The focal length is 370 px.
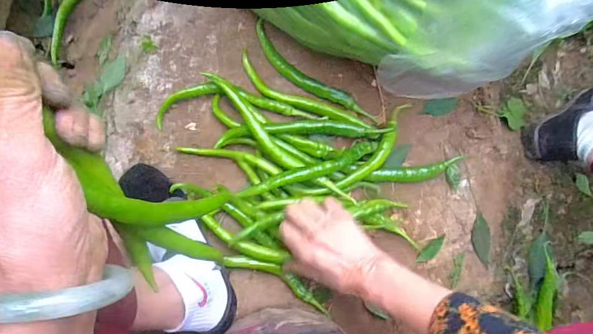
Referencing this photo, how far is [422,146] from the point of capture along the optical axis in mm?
596

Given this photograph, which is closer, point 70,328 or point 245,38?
point 70,328

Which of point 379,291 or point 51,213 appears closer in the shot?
point 51,213

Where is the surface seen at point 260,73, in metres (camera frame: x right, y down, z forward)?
(-0.056, -0.146, 0.588)

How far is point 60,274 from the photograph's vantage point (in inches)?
6.80

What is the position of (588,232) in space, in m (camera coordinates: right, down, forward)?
(0.585, 0.132, 0.751)

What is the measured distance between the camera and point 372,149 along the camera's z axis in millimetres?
565

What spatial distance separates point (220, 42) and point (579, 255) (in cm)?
79.0

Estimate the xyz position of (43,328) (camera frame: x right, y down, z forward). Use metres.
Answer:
(-0.116, 0.074, 0.172)

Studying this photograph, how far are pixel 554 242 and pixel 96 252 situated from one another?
82.0cm

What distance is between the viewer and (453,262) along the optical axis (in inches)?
22.99

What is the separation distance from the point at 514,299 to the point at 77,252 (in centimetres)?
69.0

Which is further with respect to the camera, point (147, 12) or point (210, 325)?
point (147, 12)

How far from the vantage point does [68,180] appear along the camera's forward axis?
179mm

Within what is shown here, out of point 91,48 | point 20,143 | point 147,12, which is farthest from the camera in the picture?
point 91,48

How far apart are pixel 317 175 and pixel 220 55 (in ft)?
0.81

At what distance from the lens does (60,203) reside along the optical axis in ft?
0.57

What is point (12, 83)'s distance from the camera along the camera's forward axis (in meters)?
0.18

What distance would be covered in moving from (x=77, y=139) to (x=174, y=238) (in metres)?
0.10

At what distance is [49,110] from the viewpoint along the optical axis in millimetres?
207

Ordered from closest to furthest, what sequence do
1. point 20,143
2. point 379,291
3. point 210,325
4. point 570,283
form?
point 20,143
point 379,291
point 210,325
point 570,283

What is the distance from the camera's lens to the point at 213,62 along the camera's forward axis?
57.7 centimetres

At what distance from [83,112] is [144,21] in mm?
418
